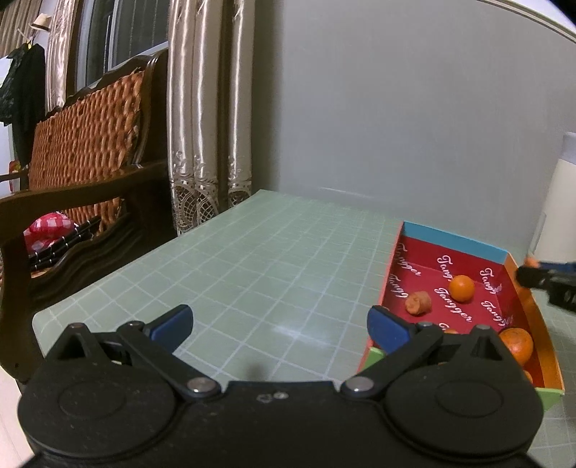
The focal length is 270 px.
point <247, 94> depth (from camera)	517 mm
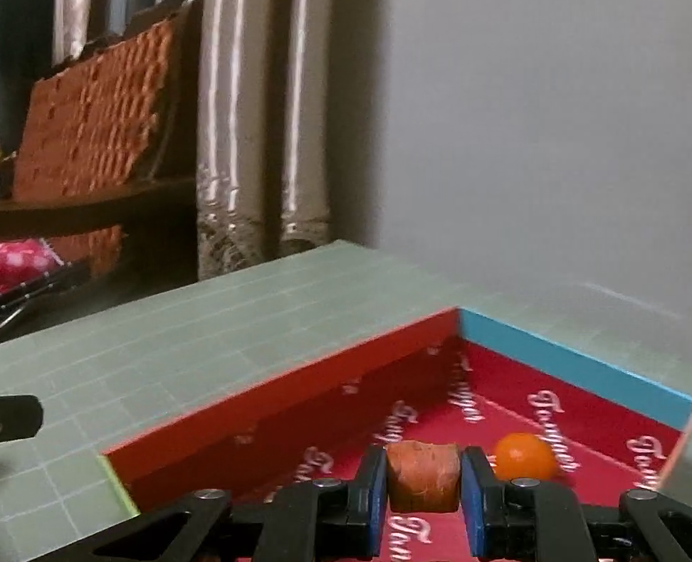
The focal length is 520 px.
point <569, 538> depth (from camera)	67 mm
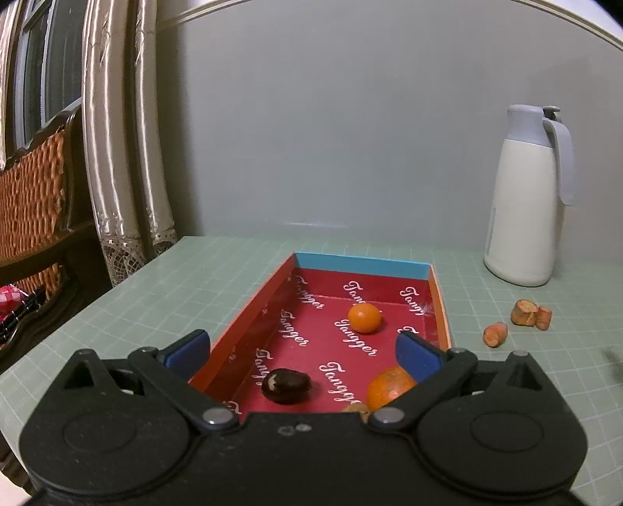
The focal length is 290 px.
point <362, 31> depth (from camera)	394 mm
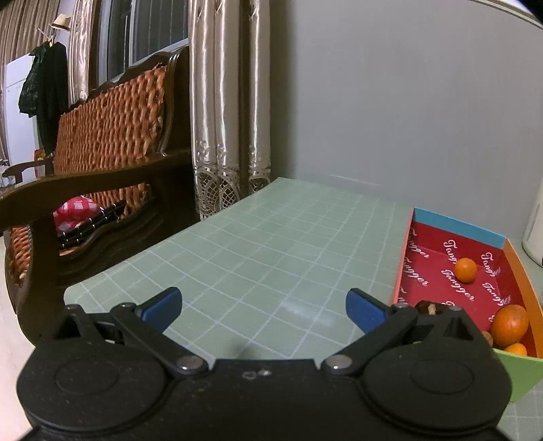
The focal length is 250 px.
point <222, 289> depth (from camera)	255 mm
